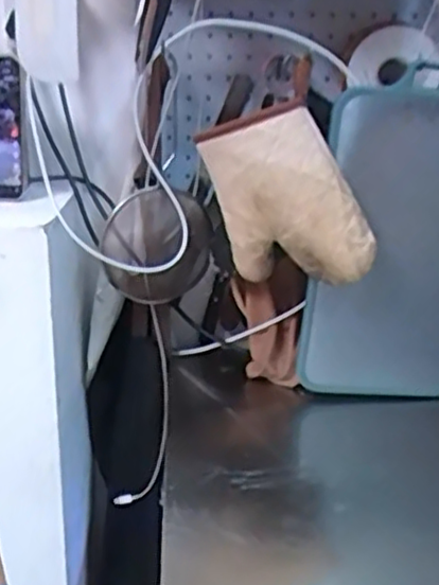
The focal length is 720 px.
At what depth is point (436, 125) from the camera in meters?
0.787

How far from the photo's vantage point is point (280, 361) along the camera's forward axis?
0.888 meters

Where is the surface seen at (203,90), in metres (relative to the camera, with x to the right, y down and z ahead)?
(-0.023, -0.262, 0.948)

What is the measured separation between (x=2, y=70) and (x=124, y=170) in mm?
218

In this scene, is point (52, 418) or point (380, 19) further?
point (380, 19)

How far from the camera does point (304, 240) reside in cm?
76.9

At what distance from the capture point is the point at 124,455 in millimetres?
999

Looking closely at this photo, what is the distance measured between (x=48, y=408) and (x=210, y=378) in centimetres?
25.7

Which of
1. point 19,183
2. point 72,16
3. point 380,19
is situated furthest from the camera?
point 380,19

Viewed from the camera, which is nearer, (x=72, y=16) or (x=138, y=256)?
(x=72, y=16)

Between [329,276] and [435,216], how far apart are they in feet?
0.536

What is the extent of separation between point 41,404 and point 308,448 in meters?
0.341

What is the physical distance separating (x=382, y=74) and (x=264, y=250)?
27.4 cm

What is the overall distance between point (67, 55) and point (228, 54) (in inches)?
10.71

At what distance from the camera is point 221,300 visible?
101.1 cm

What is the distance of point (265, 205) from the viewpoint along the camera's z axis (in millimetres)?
779

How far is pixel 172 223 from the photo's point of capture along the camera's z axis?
89.7 cm

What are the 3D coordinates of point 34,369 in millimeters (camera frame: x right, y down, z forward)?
(-203, 84, 774)

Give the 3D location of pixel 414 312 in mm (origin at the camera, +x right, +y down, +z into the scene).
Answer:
(233, 25, 888)

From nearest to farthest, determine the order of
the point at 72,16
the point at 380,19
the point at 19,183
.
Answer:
the point at 72,16 → the point at 19,183 → the point at 380,19

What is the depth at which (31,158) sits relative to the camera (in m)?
0.841

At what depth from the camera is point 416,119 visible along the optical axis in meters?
0.793

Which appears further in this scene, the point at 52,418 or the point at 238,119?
the point at 238,119
